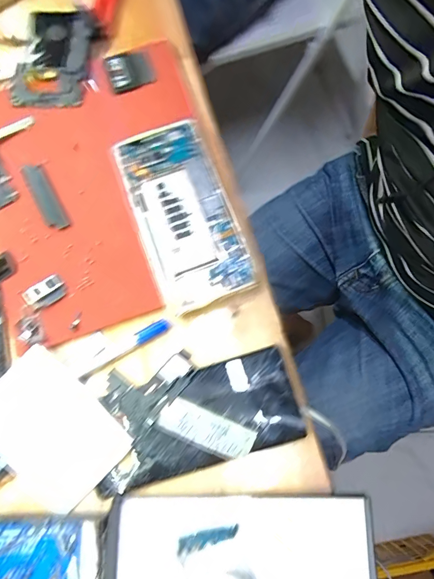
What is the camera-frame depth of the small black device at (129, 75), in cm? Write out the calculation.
Opposite edges: (108, 79), (151, 63)
True size across the view ≈ 4.2 cm
Size in pixels = sqrt((151 - 108)^2 + (79 - 63)^2) = 46 px
Focal length ≈ 360 px
Depth = focal length * true size / size in pixels = 360 * 4.2 / 46 = 32.9 cm
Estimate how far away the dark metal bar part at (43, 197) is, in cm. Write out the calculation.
Opposite edges: (29, 165), (62, 229)
True size across the view ≈ 6.0 cm
Size in pixels = sqrt((62 - 29)^2 + (229 - 165)^2) = 72 px
Depth = focal length * true size / size in pixels = 360 * 6.0 / 72 = 30.0 cm
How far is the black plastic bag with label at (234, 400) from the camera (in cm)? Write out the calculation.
Opposite edges: (129, 480), (306, 426)
True size across the view ≈ 13.4 cm
Size in pixels = sqrt((306 - 129)^2 + (480 - 426)^2) = 185 px
Depth = focal length * true size / size in pixels = 360 * 13.4 / 185 = 26.1 cm
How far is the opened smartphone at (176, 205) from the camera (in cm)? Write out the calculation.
Opposite edges: (150, 130), (216, 300)
True size across the view ≈ 14.8 cm
Size in pixels = sqrt((216 - 150)^2 + (300 - 130)^2) = 182 px
Depth = focal length * true size / size in pixels = 360 * 14.8 / 182 = 29.3 cm
